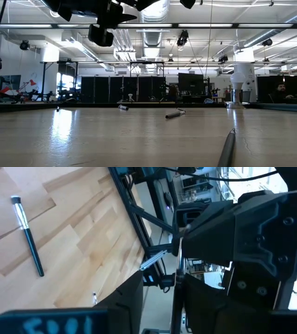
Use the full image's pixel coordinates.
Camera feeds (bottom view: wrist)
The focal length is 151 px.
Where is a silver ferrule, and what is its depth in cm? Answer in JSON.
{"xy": [21, 216], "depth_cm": 24.0}
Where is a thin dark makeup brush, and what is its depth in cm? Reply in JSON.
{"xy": [182, 262], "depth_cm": 9.6}
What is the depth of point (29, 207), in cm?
25.5
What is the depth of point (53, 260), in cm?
28.4
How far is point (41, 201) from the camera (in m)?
0.276
